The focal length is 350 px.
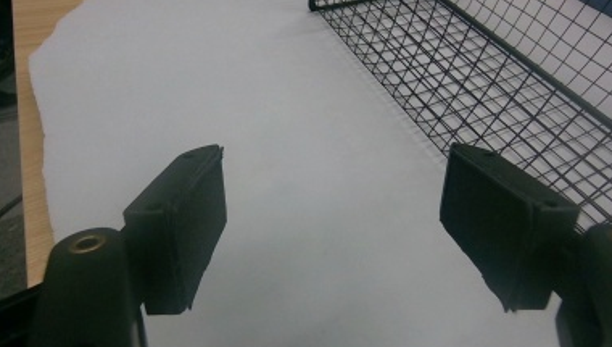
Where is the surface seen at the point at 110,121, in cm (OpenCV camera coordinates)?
(-11.9, -3.1, 21.5)

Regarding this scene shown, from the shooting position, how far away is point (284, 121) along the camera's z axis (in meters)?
0.226

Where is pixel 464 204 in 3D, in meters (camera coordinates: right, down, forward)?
(0.043, 0.008, 0.094)

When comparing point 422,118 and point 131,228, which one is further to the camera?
point 422,118

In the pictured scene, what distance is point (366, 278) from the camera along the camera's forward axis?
0.547 feet

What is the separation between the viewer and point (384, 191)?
19.9 cm

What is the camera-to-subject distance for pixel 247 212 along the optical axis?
0.184 metres

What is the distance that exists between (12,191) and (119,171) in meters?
1.031

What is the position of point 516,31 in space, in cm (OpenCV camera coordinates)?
(19.6, -13.2, 32.1)

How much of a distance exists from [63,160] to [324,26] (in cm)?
21.9

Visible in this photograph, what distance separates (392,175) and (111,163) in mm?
160

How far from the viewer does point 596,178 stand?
0.218m

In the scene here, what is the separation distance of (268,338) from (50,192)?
13.5 cm

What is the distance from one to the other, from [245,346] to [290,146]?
4.47 inches

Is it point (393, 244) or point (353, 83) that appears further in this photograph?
point (353, 83)

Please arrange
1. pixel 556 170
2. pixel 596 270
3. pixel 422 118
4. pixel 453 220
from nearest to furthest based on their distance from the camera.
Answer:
pixel 596 270 → pixel 453 220 → pixel 556 170 → pixel 422 118

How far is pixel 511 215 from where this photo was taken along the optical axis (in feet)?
0.253

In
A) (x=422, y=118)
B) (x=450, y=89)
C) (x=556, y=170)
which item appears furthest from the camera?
(x=450, y=89)

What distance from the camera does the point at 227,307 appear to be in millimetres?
154

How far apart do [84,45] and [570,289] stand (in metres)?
0.310

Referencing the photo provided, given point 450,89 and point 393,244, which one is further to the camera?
point 450,89

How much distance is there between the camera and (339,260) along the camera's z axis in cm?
17.1

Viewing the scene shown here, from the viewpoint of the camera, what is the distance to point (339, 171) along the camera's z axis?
0.205m
